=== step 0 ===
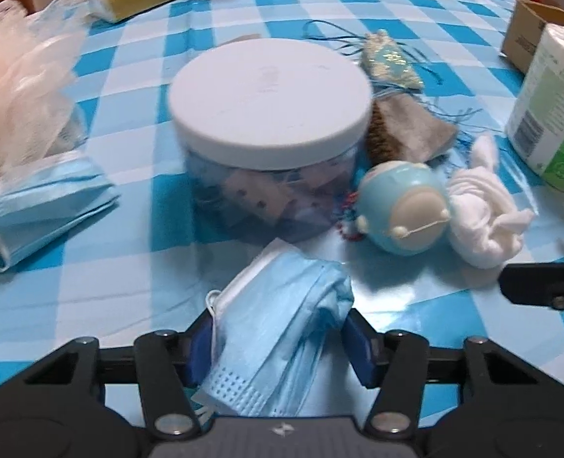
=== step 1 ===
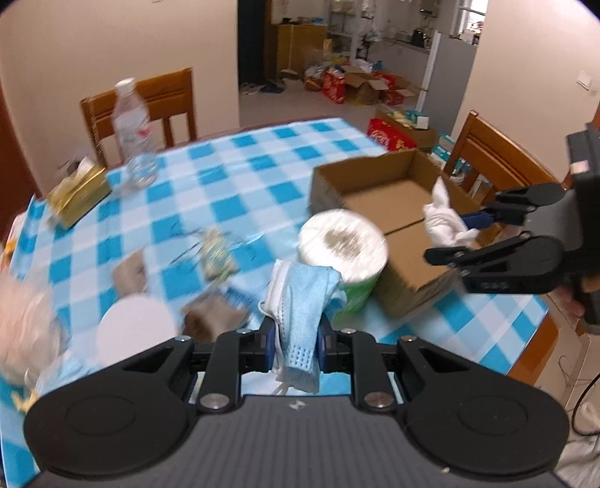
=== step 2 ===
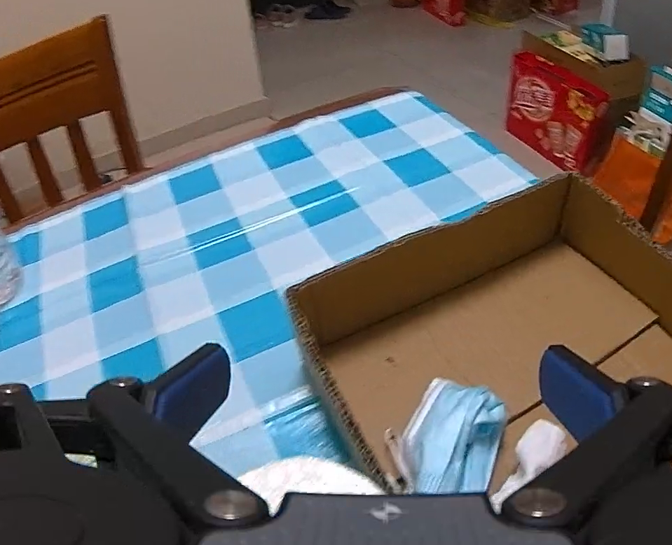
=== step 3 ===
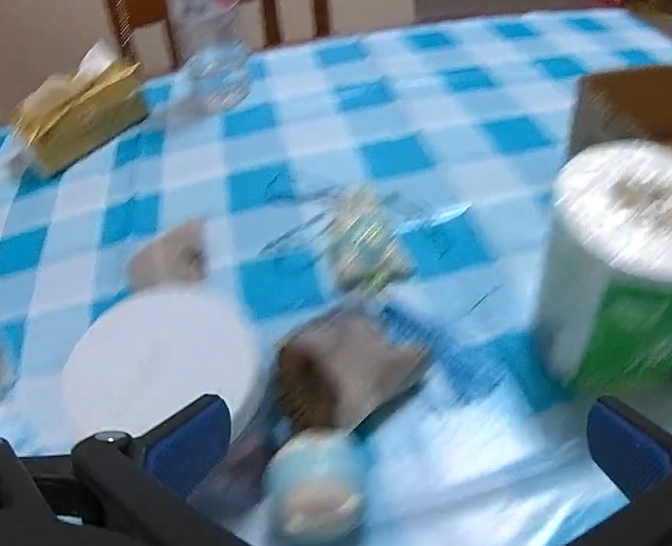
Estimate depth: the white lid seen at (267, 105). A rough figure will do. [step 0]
The distance from the camera to the white lid seen at (267, 105) is 6 inches.

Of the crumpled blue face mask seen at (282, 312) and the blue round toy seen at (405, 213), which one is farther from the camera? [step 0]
Comparing the crumpled blue face mask seen at (282, 312) and the blue round toy seen at (405, 213), the more distant object is the blue round toy.

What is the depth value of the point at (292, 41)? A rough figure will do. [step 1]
The point at (292, 41) is at a depth of 112 inches.

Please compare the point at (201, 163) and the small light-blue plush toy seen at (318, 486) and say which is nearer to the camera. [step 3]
Looking at the point at (201, 163) and the small light-blue plush toy seen at (318, 486), the camera sits closer to the small light-blue plush toy seen at (318, 486).

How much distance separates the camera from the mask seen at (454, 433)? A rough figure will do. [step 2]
The camera is separated from the mask seen at (454, 433) by 11 inches.

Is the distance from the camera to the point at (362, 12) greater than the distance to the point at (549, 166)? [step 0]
yes

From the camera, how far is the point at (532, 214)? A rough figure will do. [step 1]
The camera is separated from the point at (532, 214) by 7 inches.

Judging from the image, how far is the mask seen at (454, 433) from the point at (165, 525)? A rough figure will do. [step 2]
The real-world distance between the mask seen at (454, 433) and the point at (165, 525) is approximately 10 inches.

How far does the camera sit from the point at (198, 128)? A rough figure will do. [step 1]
The depth of the point at (198, 128) is 76 inches.

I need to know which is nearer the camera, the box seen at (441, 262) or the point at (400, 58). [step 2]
Looking at the box seen at (441, 262) and the point at (400, 58), what sits nearer the lens is the box seen at (441, 262).

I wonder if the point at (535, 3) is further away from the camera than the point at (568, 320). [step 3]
yes

